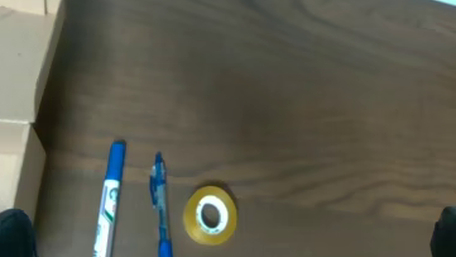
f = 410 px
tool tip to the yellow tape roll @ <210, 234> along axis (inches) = 10
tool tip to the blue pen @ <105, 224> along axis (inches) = 9
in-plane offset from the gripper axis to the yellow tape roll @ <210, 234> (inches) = left by 1 and down by 9
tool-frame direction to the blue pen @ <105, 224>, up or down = down
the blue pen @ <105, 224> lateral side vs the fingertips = left
